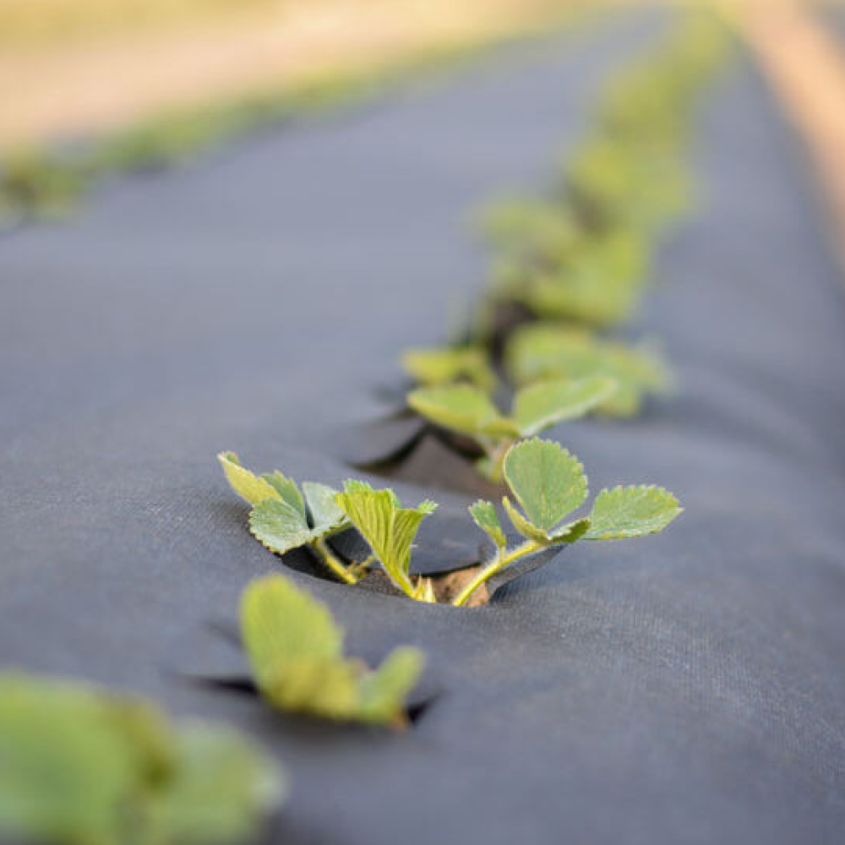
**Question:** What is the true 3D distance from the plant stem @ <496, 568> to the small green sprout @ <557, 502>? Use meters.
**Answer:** approx 0.030 m

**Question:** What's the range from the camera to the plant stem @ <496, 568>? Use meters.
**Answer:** 0.549 m.

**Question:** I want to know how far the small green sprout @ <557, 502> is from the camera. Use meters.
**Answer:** Estimated at 0.546 m.

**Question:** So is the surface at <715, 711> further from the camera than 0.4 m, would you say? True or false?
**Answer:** true

